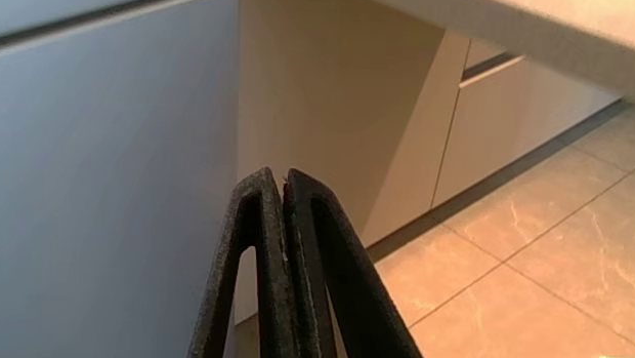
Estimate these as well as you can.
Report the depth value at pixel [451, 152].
approx. 1.513 m
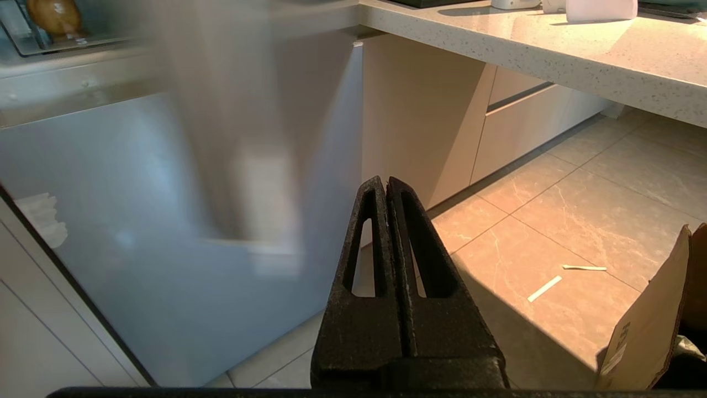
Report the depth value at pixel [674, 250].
approx. 0.914 m
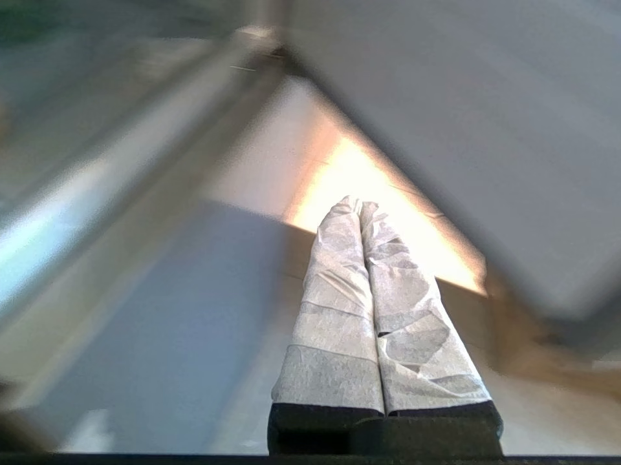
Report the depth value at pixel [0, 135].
approx. 0.350 m
